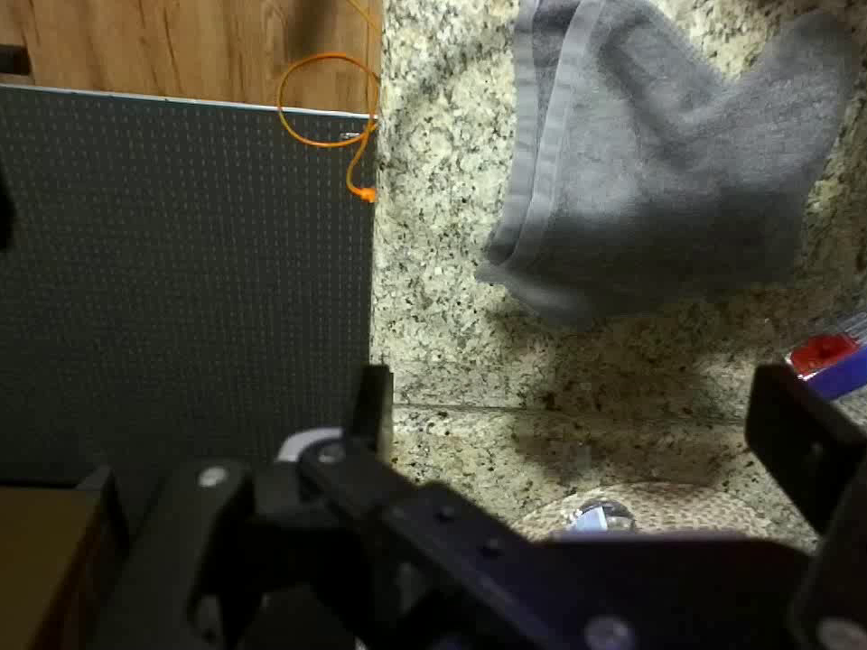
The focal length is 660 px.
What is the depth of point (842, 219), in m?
0.671
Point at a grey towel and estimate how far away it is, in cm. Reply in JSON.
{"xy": [664, 172], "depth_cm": 62.4}
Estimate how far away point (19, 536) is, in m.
1.797
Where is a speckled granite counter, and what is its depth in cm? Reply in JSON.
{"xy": [447, 314], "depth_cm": 71.4}
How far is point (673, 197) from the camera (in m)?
0.620
